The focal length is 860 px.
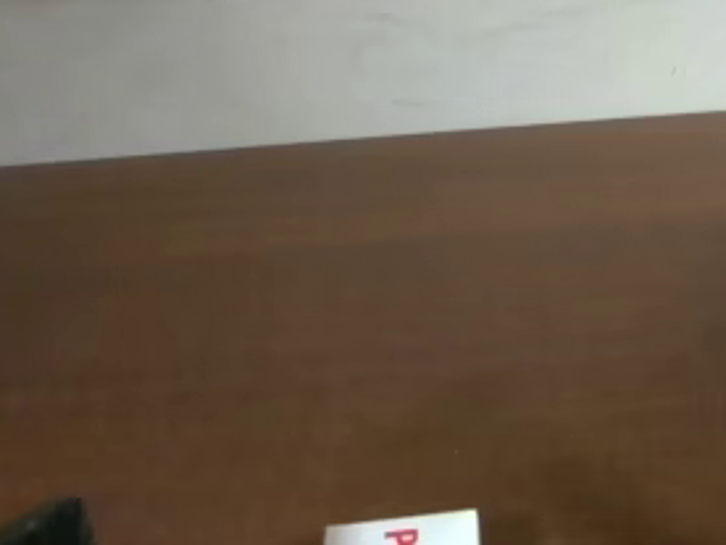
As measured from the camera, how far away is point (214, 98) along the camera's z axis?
0.63m

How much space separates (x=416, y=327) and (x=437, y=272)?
50 millimetres

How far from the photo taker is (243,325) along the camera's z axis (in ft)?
1.47

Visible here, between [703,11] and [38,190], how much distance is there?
47.4cm

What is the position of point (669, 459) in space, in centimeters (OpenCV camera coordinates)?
(11.9, 7.3, 32.1)

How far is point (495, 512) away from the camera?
1.040ft

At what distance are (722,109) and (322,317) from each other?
34.6 centimetres

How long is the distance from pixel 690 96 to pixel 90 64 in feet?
1.39

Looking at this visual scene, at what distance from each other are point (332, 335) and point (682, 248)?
0.630 feet

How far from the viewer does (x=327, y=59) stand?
1.978ft

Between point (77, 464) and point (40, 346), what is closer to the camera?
point (77, 464)

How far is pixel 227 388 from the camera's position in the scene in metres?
0.41

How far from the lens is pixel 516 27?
57.6cm

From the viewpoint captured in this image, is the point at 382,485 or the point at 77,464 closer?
the point at 382,485

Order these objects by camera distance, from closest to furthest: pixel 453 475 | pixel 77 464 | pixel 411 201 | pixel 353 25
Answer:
pixel 453 475
pixel 77 464
pixel 411 201
pixel 353 25

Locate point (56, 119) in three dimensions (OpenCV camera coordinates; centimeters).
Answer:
(-21.3, -10.9, 64.9)

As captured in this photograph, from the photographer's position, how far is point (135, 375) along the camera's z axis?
429mm

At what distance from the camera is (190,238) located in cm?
53.8

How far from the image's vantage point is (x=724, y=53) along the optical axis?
0.57m

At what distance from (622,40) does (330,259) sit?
0.26 metres

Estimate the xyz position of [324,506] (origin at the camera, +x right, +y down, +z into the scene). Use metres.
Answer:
(-0.013, 0.089, 0.336)

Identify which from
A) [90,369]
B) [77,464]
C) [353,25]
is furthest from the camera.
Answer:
[353,25]

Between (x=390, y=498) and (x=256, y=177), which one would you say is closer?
(x=390, y=498)
